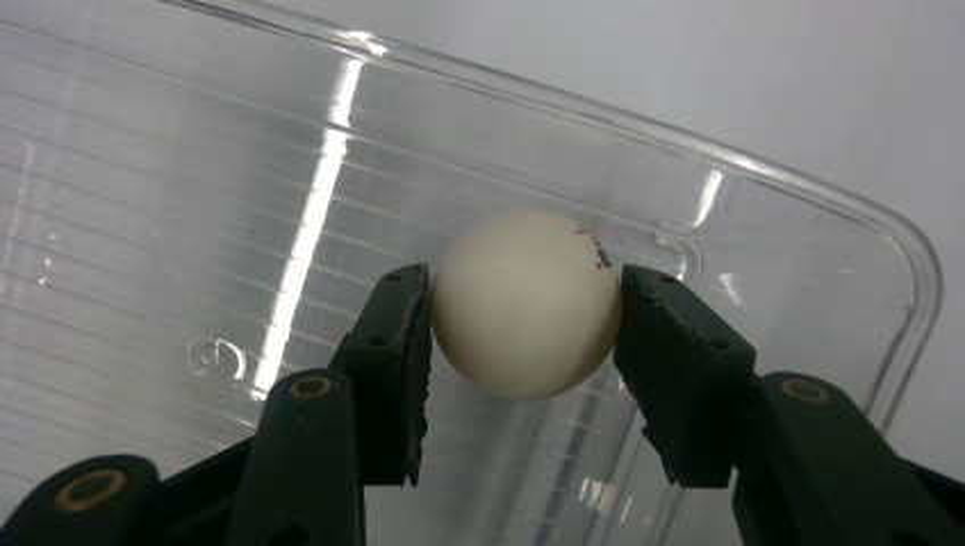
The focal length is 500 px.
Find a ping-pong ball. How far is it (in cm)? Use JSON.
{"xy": [524, 301], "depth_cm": 7.9}
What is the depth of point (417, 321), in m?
0.082
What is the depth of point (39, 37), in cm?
15.0
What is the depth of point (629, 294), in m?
0.091
